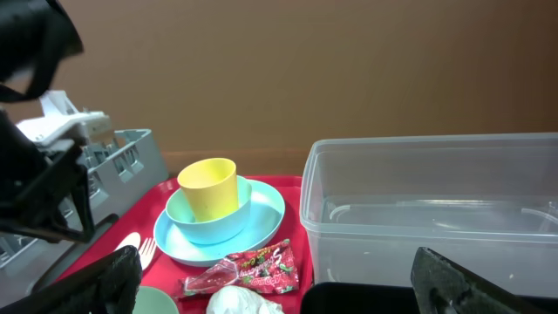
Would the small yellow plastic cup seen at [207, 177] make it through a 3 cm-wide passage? no
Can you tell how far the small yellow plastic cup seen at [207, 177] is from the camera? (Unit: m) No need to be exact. 0.38 m
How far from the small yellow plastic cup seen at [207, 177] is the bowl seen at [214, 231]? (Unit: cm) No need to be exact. 7 cm
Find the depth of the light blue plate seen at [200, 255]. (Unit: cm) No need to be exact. 35 cm
